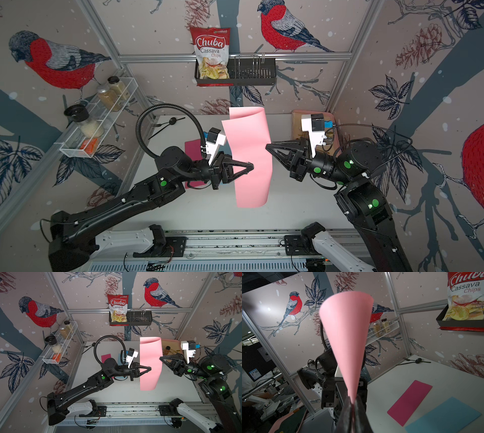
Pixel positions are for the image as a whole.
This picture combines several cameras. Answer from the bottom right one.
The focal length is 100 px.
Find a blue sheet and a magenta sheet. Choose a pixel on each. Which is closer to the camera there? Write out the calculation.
Blue sheet: pixel (444, 417), depth ≈ 46.4 cm
Magenta sheet: pixel (411, 400), depth ≈ 59.5 cm
Depths: 46.4 < 59.5
Closer to the camera: blue sheet
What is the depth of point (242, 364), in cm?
68.4
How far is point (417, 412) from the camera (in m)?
0.530
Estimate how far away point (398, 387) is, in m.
0.713
